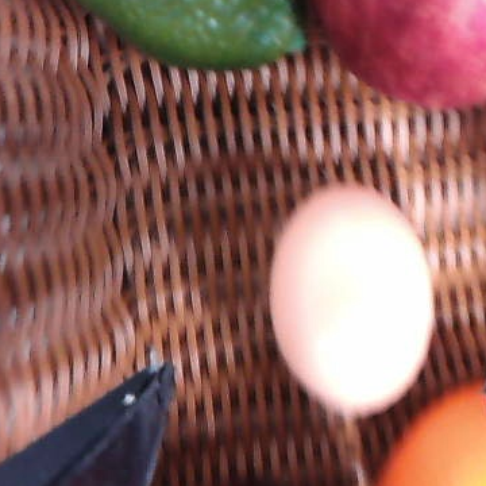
in the frame, does the basket at pixel (92, 197) sit left or right of the apple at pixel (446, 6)?
left

Is the gripper opening of 2.5 in wide enough to fit around the egg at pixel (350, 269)?
yes

What is the camera-frame offset (left/right, up/down, forward/back) of the basket at pixel (92, 197) relative to the egg at pixel (350, 269)?
2.8 in to the left, then 0.7 in up, then 0.9 in forward

